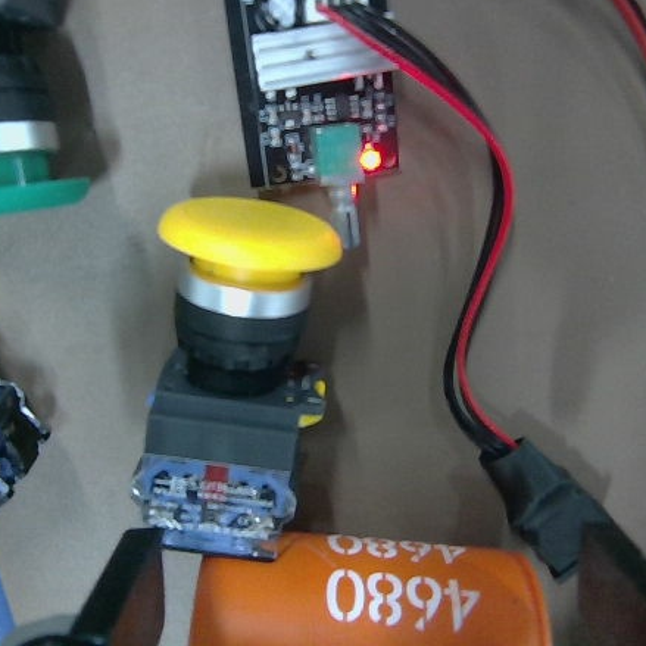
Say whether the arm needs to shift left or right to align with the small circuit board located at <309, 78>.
Left.
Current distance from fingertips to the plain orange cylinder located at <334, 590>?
Roughly 0.013 m.
